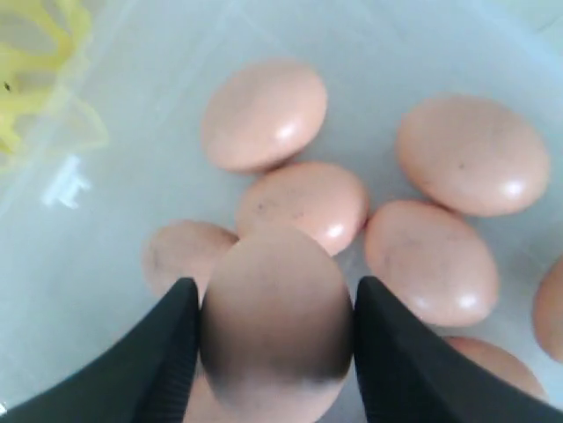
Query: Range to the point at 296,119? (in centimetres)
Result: 17.5 cm
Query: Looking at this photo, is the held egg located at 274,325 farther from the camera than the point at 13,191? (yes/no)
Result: No
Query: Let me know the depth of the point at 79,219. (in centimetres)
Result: 25.2 cm
